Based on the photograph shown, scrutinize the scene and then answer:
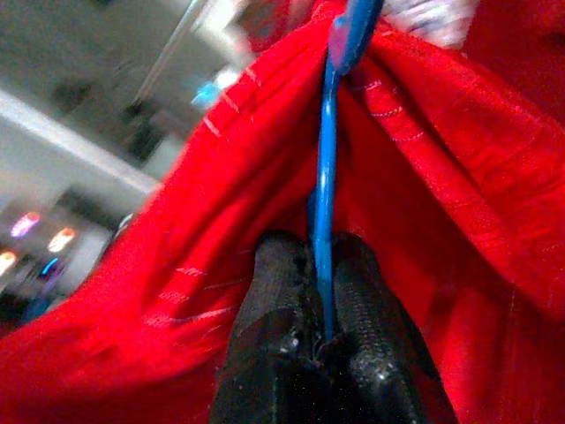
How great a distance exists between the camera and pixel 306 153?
9.4cm

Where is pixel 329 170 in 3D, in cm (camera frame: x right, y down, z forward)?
(1.1, -0.8, 8.2)

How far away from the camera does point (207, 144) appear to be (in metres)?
0.09

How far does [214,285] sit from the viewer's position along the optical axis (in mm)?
94

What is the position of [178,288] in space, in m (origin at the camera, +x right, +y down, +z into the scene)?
(-0.026, 0.021, 0.092)

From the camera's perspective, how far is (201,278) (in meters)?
0.09

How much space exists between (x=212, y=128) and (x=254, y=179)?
0.02 m

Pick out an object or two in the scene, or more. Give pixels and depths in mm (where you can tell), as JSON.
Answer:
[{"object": "red shirt", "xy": [202, 221], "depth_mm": 90}, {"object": "blue hanger", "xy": [325, 185]}]

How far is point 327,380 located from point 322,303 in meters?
0.01

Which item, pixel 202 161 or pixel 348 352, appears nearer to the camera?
pixel 348 352

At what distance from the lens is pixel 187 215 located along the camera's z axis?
8.9 cm

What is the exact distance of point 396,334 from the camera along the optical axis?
62 mm

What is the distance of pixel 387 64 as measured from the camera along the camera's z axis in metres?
0.09

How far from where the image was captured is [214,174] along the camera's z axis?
8.6cm

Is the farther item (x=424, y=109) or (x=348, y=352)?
(x=424, y=109)

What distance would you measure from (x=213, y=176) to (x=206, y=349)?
51 millimetres

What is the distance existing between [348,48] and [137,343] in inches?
3.59
